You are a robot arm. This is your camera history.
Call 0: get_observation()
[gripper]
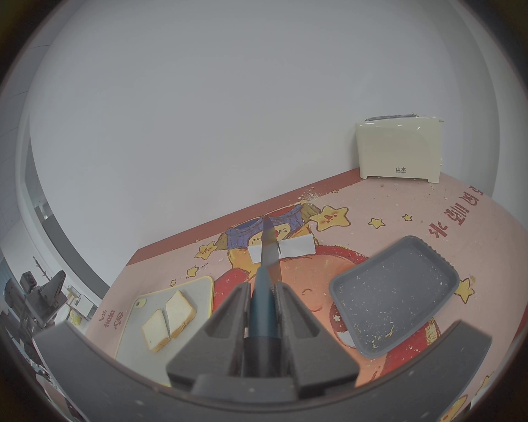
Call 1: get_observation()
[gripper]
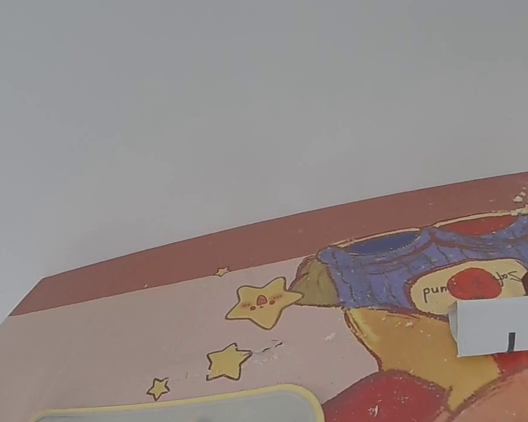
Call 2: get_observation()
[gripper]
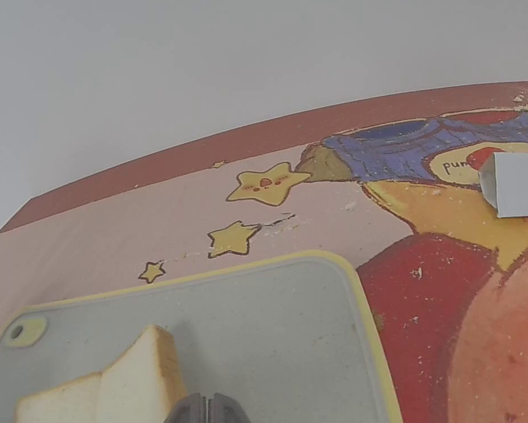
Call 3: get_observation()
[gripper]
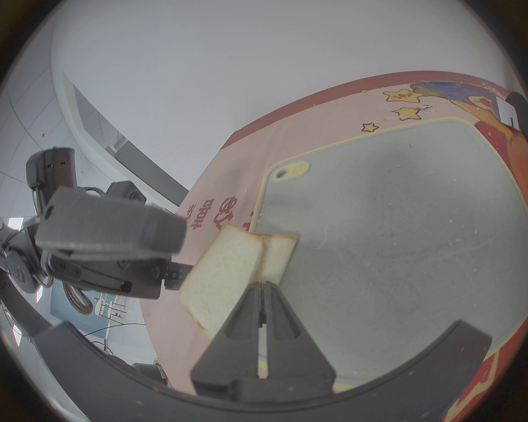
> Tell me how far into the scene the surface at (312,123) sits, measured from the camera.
199 millimeters
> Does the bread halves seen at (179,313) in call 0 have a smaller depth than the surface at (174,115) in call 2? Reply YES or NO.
YES
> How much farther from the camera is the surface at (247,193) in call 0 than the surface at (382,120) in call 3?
335 millimeters
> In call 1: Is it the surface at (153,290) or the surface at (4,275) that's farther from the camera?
The surface at (4,275)
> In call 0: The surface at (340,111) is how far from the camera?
338 millimeters
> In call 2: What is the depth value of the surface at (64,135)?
487 millimeters
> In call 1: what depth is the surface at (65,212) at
447 millimeters
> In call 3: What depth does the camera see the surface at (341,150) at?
128 millimeters
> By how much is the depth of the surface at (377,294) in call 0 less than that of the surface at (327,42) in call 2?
223 millimeters
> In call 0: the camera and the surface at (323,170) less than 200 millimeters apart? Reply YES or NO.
NO
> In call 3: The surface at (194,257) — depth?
180 millimeters
